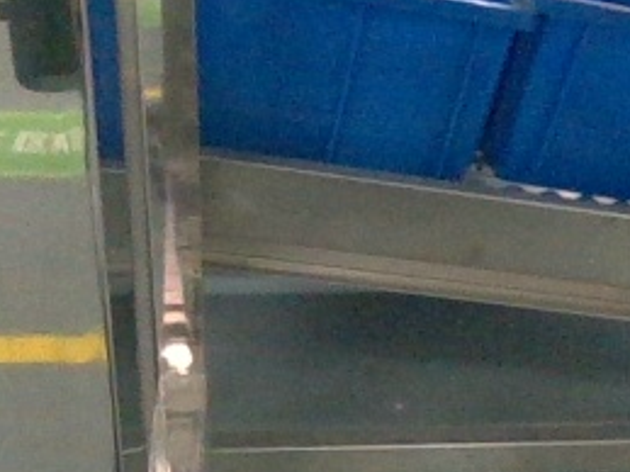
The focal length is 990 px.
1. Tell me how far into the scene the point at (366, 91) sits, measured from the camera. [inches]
That's 33.7 in.
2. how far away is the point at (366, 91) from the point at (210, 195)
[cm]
Around 16.1 cm.
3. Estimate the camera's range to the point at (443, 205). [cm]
Roughly 86.5 cm.
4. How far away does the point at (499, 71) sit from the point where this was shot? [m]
0.858 m from the camera.
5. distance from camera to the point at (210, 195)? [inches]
Depth: 33.2 in.
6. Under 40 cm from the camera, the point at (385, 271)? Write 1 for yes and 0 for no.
0
